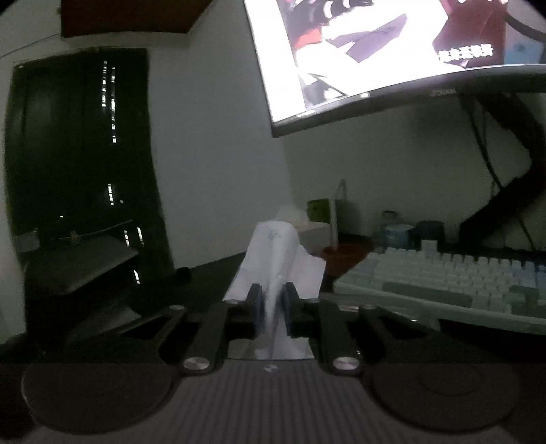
the spot at pixel column 94, row 127 camera range: 1006 millimetres
the spot at pixel column 409, row 110 distance from viewpoint: 477 millimetres
the spot at pixel column 452, row 279 distance from lens: 263 millimetres
the spot at pixel column 139, row 189 distance to camera: 1191 millimetres
the spot at pixel column 452, row 279–the spot at pixel column 139, row 189 distance: 1324 millimetres
the spot at pixel column 233, row 153 depth estimate: 1045 millimetres
the spot at pixel column 122, row 150 distance from viewpoint: 1120 millimetres
real distance the spot at pixel column 240, row 204 to the spot at pixel column 94, row 127: 881 millimetres
